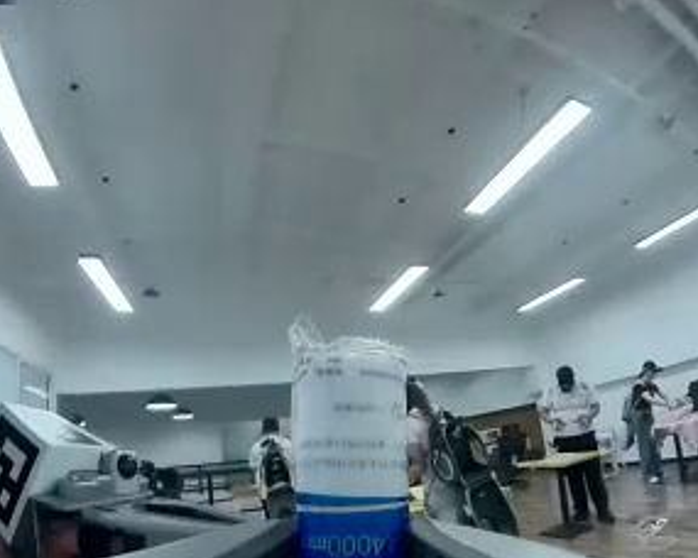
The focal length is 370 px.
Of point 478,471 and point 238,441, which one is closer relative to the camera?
point 478,471

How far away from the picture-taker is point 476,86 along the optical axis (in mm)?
2842

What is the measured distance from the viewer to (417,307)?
233.13 inches

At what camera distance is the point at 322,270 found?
510.6 cm

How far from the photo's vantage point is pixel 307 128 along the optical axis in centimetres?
313.6

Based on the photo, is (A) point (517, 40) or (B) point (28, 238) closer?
(A) point (517, 40)

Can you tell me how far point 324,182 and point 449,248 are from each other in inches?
80.45

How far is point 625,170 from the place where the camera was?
3580 millimetres

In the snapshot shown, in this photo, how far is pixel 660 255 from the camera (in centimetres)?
440.5

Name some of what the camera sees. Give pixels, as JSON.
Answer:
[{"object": "bottle", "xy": [353, 524]}]

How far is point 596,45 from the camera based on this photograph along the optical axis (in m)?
2.338

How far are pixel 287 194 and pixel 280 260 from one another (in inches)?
46.25

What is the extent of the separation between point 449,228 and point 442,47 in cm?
233.7

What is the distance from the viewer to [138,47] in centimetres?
224.0

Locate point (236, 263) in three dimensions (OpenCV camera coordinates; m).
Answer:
(-1.441, -0.223, 4.676)

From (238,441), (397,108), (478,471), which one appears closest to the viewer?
(478,471)

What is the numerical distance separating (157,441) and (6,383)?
248.0 cm

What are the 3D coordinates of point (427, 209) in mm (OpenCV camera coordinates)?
(885, -804, 4197)
